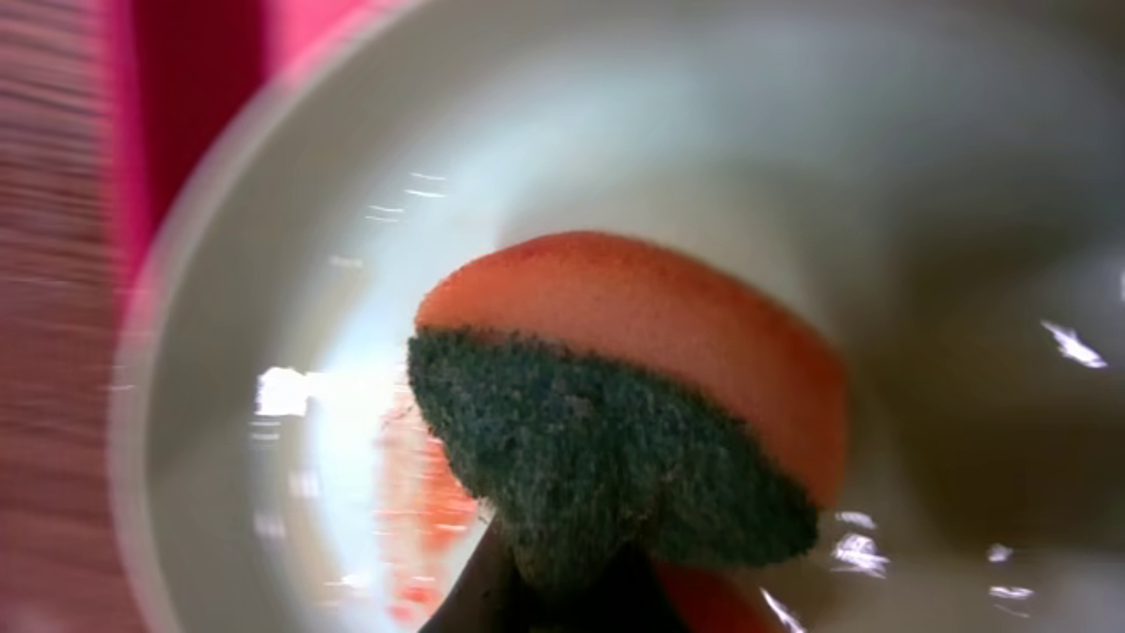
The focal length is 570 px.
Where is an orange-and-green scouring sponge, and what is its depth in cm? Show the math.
Position in the image: (626, 387)
Edge pixels: (605, 234), (654, 557)
Apparent size = √((654 - 605)² + (557 - 234)²) = 327 px
Physical size ≈ 4.7 cm
Depth = focal length · physical size / apparent size = 570 · 4.7 / 327 = 8.2 cm
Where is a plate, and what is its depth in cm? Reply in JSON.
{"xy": [862, 148], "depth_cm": 8.0}
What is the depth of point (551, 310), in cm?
8.0
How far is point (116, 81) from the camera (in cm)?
7.5
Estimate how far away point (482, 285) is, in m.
0.085
